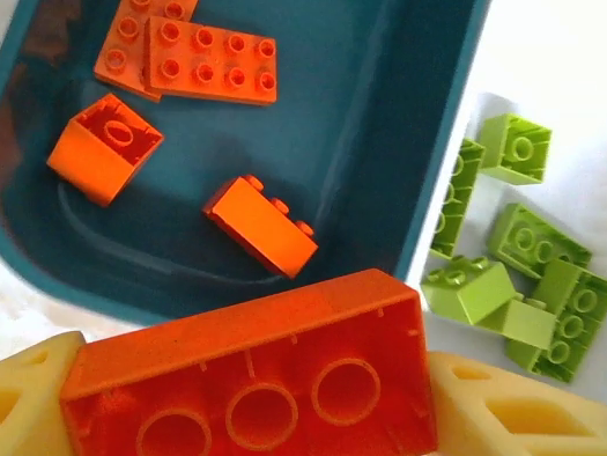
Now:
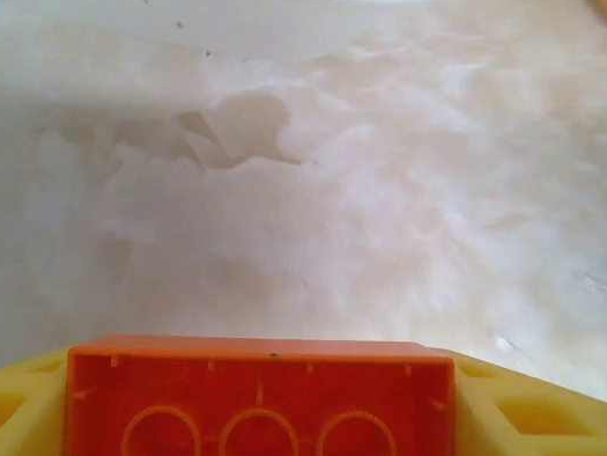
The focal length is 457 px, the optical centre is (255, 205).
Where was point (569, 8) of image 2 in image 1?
out of view
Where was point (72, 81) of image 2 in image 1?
hidden
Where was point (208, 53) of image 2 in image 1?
hidden
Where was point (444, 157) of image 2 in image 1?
hidden
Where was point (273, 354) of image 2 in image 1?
moved
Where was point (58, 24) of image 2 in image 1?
hidden
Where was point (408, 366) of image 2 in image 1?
on the gripper
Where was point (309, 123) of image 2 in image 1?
hidden
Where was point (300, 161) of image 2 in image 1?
hidden
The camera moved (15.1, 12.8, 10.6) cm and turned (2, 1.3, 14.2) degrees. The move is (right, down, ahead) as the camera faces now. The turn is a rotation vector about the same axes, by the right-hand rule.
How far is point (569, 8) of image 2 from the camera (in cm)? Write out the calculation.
Same point in image 1: out of view, so can't triangulate
Estimated depth ≈ 20.7 cm
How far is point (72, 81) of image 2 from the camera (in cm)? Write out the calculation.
Same point in image 1: hidden, so can't triangulate
Estimated depth ≈ 14.4 cm
